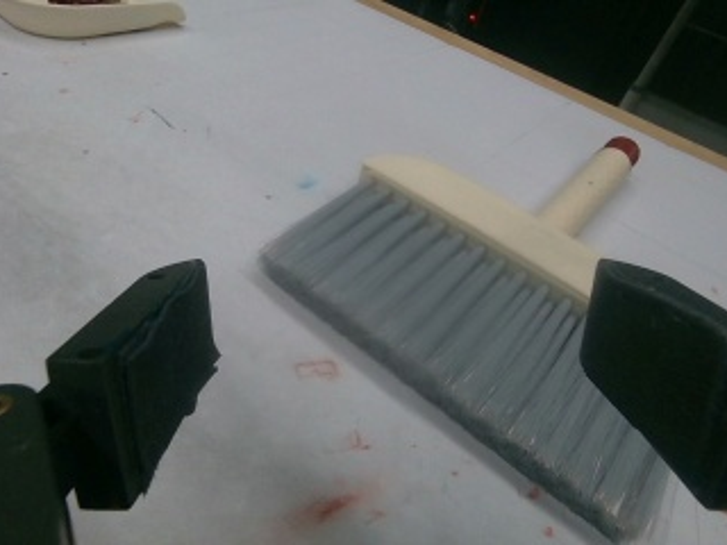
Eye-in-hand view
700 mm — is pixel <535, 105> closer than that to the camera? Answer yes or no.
Yes.
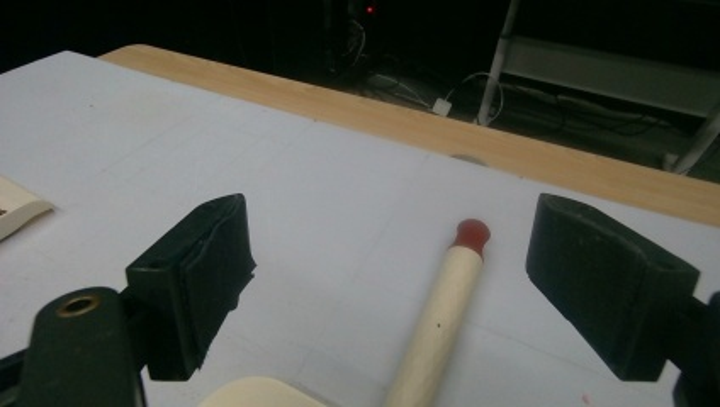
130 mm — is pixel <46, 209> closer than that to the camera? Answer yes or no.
No.
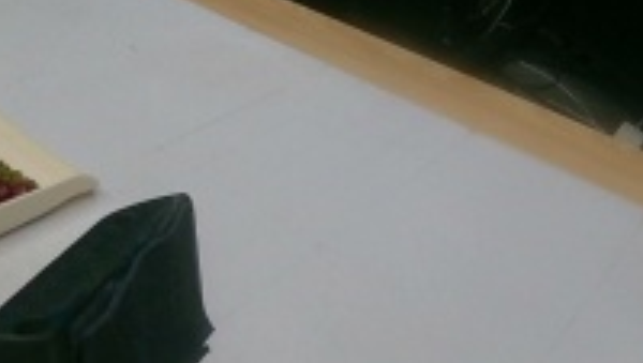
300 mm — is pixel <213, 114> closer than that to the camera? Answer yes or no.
No.
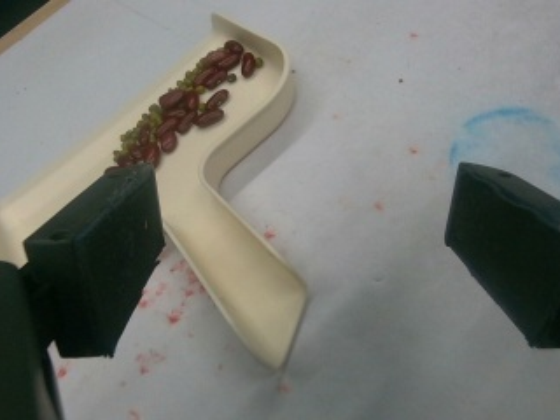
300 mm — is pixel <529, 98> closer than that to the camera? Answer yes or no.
Yes.
